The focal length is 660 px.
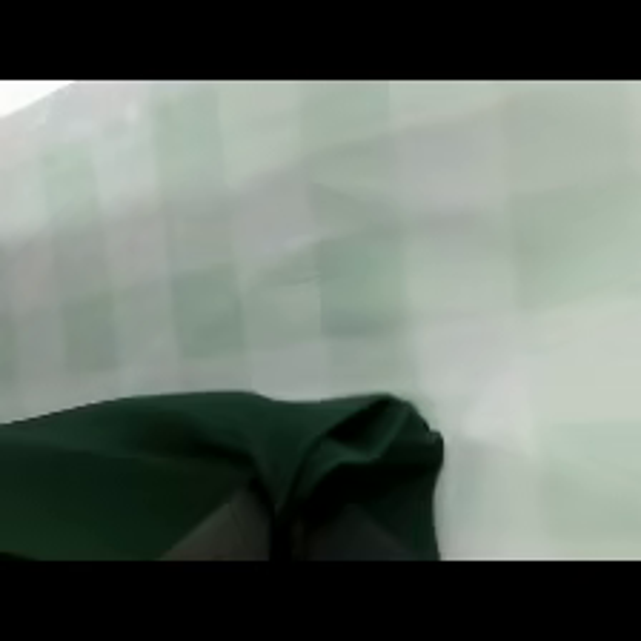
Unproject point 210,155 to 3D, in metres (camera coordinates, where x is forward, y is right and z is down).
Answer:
(0.305, -0.032, -0.093)

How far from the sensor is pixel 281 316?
29.0 centimetres

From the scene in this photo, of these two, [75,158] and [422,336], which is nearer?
[422,336]

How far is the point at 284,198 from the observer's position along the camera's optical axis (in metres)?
0.28

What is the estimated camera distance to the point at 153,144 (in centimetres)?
32.3

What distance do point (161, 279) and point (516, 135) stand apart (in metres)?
0.17

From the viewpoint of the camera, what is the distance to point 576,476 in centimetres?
22.6

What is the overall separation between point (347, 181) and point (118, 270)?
0.449 feet

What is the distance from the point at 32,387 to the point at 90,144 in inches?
5.67

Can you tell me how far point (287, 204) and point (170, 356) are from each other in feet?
0.32

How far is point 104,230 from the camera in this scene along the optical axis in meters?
0.35

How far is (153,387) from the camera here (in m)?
0.33

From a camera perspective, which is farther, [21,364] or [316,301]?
[21,364]

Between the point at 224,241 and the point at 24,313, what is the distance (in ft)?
0.50

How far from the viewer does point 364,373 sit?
0.885ft

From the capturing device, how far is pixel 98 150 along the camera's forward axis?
13.54 inches

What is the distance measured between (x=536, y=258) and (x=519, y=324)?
0.02 meters

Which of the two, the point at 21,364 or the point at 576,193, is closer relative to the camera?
the point at 576,193

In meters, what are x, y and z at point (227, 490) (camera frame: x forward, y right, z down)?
(0.273, -0.021, 0.056)

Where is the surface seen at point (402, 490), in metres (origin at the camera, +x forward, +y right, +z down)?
(0.251, 0.047, 0.052)

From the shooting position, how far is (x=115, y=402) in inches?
13.54
